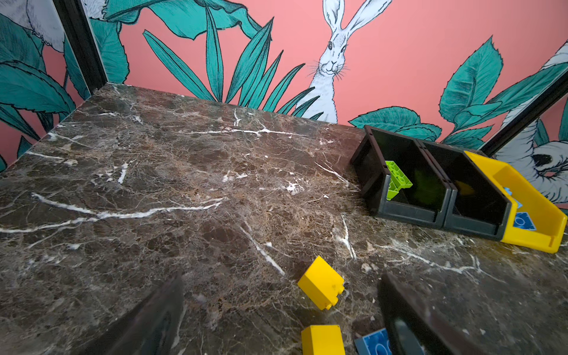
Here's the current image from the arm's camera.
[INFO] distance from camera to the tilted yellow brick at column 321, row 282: 227 millimetres
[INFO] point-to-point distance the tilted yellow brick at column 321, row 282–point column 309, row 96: 447 millimetres
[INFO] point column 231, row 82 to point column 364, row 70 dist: 343 millimetres
